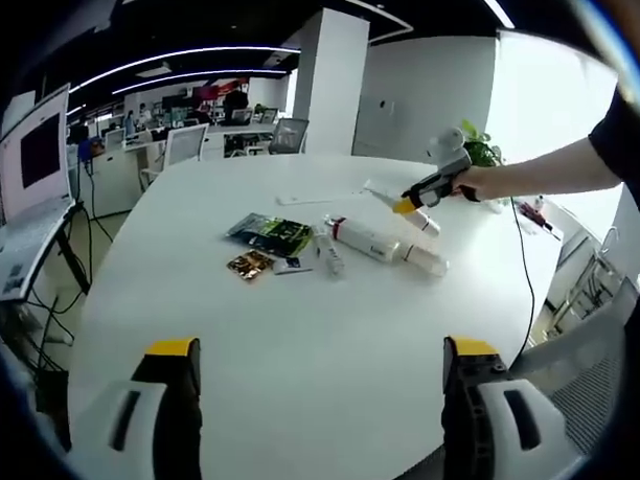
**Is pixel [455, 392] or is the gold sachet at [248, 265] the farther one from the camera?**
The gold sachet at [248, 265].

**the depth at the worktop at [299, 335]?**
~254 mm.

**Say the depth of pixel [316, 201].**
~593 mm.

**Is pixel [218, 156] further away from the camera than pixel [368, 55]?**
No.

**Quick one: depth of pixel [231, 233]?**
~419 mm.

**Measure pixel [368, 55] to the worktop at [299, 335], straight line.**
~4557 mm.

